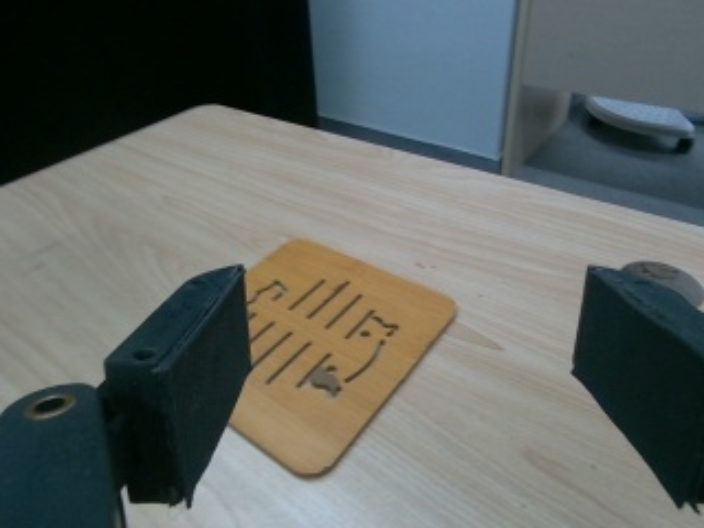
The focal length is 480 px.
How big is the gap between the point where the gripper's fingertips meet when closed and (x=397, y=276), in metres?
0.208

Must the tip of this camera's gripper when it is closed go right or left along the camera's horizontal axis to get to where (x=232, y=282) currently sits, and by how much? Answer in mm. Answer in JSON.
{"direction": "left", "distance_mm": 36}

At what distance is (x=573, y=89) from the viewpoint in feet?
4.305

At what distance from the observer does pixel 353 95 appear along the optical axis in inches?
70.91

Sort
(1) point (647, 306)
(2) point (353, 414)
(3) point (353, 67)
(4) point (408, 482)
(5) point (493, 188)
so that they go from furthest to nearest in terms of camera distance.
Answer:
(3) point (353, 67) > (5) point (493, 188) > (2) point (353, 414) > (4) point (408, 482) > (1) point (647, 306)

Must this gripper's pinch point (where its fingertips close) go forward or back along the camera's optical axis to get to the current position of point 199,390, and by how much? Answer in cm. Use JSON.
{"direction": "back", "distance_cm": 3.6}

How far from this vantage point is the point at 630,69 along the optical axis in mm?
1193

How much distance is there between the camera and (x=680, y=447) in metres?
0.062

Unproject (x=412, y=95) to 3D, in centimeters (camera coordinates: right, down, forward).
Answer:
(21.0, -58.0, 163.5)

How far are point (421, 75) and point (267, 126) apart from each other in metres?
1.165

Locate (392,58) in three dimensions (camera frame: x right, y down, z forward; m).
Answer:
(0.139, -0.693, 1.599)

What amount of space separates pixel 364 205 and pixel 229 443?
0.224 metres

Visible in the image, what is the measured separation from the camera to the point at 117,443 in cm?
6.4

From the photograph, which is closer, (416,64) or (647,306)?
(647,306)

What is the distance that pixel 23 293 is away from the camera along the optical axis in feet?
1.123

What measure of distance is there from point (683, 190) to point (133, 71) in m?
1.645

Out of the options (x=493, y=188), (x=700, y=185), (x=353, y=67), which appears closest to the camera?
(x=493, y=188)

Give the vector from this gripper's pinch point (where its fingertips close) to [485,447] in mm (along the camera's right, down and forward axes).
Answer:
(49, 80, 109)

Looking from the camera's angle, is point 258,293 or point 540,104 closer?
point 258,293

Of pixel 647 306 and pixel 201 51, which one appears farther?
pixel 201 51

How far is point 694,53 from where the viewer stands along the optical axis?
1090 millimetres

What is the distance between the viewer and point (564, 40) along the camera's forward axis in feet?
4.124

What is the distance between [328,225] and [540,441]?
22.2 centimetres

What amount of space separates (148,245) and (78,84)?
1.039 m

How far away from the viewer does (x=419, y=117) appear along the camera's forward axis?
5.477ft

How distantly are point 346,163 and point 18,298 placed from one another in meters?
0.283

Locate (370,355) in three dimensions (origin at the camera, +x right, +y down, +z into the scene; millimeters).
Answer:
(11, 51, 267)
